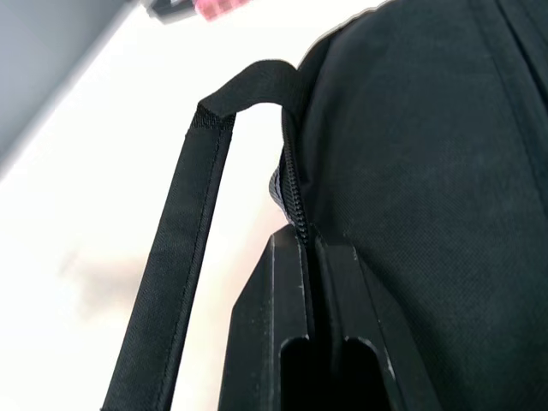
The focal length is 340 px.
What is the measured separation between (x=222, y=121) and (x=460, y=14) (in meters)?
0.12

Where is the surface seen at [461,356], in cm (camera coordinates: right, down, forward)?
(4.4, 3.6, 8.0)

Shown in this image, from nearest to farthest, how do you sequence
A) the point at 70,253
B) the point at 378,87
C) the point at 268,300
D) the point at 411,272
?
the point at 268,300
the point at 411,272
the point at 378,87
the point at 70,253

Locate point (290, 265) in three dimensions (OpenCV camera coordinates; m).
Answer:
(0.003, 0.013, 0.074)

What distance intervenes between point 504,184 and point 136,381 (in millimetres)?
111

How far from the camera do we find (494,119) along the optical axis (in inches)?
4.52

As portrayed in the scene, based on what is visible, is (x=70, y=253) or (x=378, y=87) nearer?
(x=378, y=87)

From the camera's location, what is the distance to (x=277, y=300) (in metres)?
0.06

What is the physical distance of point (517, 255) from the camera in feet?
0.29

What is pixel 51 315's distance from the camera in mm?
272

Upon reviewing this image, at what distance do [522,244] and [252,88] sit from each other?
0.313 feet

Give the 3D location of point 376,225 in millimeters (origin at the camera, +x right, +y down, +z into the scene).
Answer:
(30, 6, 101)

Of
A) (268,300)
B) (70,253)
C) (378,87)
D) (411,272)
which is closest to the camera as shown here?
(268,300)

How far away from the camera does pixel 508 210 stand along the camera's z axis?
3.77 inches

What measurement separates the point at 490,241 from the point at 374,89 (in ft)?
0.25

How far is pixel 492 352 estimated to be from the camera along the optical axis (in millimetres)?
79

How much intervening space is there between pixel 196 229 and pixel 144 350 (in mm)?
34

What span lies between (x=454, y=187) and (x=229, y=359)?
0.274 ft

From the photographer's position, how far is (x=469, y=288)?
0.09m

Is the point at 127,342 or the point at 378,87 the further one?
the point at 378,87

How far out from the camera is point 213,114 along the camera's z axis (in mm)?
115

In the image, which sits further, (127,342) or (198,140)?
(198,140)

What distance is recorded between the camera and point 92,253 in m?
0.29
